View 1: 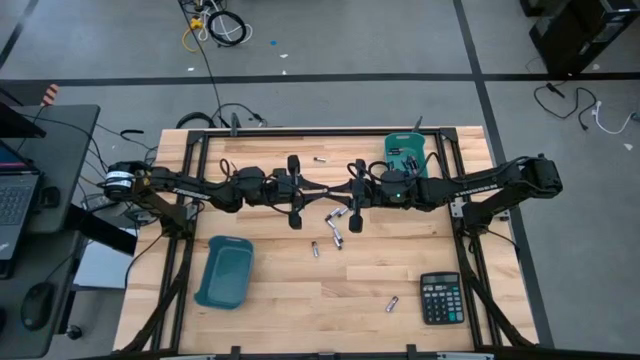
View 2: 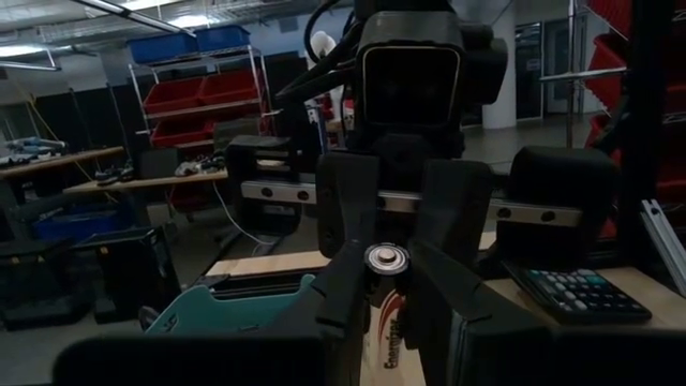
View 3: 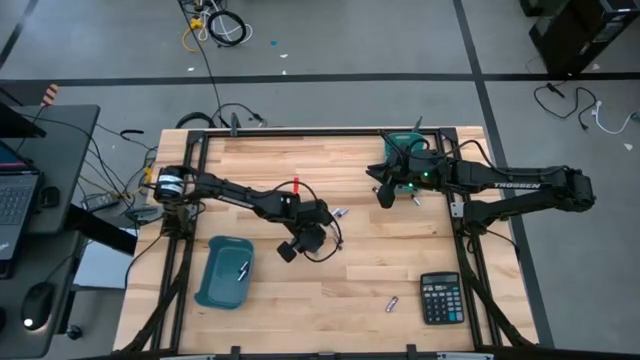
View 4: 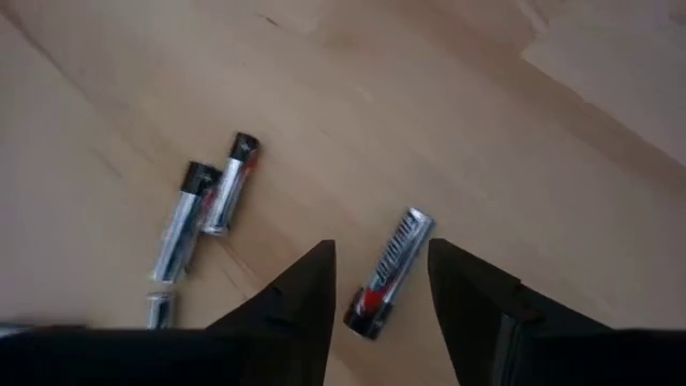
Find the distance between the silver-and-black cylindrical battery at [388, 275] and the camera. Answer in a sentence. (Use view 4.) The photo places the silver-and-black cylindrical battery at [388, 275] at a depth of 0.13 metres.
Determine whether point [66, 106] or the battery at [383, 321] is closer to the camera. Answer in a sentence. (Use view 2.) Of the two, point [66, 106] and the battery at [383, 321], the one nearest the camera is the battery at [383, 321].
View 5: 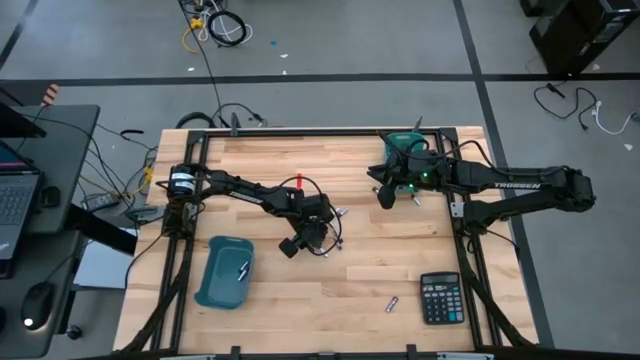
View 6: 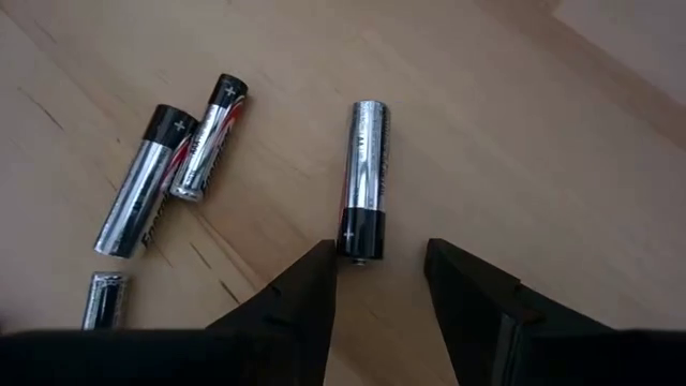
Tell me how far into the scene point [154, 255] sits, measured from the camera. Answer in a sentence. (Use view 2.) From where the picture was taken, point [154, 255] is about 2.09 metres away.
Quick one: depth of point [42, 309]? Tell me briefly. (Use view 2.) The depth of point [42, 309] is 2.18 metres.
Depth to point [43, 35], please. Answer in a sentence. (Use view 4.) Seen from the camera, point [43, 35] lies at a depth of 0.18 metres.
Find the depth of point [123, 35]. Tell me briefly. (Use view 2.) The range from the camera to point [123, 35] is 3.85 metres.
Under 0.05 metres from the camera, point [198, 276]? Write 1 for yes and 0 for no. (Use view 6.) 0
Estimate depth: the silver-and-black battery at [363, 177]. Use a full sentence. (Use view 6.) The distance between the camera and the silver-and-black battery at [363, 177] comes out to 0.11 metres.
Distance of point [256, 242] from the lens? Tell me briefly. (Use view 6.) Along the camera's viewing axis, point [256, 242] is 0.11 metres out.
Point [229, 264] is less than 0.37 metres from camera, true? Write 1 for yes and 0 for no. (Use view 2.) 0
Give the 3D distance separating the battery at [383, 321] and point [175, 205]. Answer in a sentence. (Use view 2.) The Euclidean distance from the battery at [383, 321] to point [175, 205] measures 3.58 metres.
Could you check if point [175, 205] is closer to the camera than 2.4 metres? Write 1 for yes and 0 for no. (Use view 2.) 0
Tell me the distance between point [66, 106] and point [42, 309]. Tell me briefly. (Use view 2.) The straight-line distance between point [66, 106] and point [42, 309] is 2.50 metres.
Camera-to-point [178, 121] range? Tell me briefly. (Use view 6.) Point [178, 121] lies at roughly 0.11 metres from the camera.
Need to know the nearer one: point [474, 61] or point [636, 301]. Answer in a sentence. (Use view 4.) Between point [474, 61] and point [636, 301], the one more in the foreground is point [636, 301].
